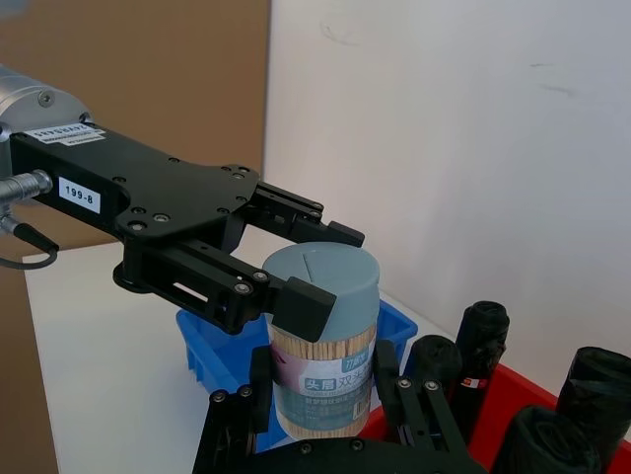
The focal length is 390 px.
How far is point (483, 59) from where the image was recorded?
0.469m

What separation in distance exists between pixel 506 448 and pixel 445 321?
14.19 inches

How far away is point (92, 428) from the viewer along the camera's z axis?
38.1 centimetres

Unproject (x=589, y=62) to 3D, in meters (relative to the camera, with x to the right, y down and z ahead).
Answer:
(0.277, -0.176, 0.388)

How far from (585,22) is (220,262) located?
1.485ft

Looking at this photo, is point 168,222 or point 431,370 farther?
point 431,370

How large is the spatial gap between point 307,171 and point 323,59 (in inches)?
8.19

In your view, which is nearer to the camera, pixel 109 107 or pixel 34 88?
pixel 34 88

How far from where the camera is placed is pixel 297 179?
80.9cm

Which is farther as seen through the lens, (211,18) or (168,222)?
(211,18)

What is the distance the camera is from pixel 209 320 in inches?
5.27

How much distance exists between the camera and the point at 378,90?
23.78 inches

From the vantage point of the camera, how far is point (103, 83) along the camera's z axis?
0.651 m

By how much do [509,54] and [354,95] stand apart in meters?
0.255

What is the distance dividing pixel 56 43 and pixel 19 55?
0.179ft

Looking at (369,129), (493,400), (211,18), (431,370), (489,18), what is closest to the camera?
(431,370)

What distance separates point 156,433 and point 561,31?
22.94 inches

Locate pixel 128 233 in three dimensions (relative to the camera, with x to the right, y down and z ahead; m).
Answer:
(-0.061, -0.001, 0.126)

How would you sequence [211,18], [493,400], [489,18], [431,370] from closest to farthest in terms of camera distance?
1. [431,370]
2. [493,400]
3. [489,18]
4. [211,18]

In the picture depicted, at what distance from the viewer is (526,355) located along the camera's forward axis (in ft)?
1.625

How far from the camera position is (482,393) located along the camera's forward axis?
366mm

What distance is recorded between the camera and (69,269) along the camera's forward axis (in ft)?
2.083

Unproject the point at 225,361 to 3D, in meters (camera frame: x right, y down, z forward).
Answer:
(-0.110, 0.154, 0.480)
